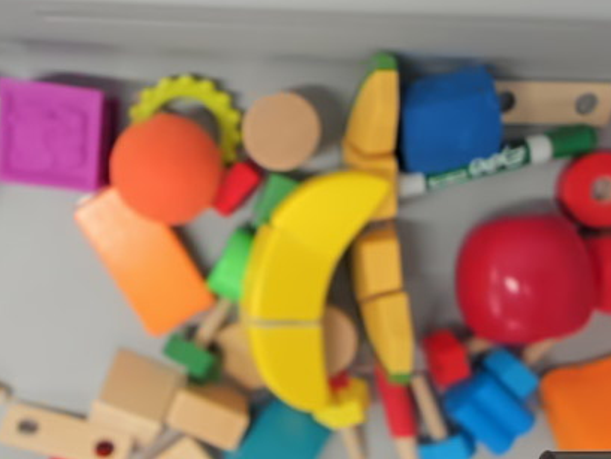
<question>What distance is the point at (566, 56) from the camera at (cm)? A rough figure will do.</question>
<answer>about 44 centimetres</answer>
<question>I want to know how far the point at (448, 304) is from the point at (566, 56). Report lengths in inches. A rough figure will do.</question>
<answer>about 6 inches</answer>
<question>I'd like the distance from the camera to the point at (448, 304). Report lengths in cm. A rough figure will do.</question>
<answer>about 49 centimetres</answer>
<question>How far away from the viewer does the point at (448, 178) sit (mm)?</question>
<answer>about 457 millimetres</answer>
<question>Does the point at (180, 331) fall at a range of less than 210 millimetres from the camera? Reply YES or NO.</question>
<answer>NO</answer>
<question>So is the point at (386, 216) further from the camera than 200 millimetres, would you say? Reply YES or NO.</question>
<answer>YES</answer>
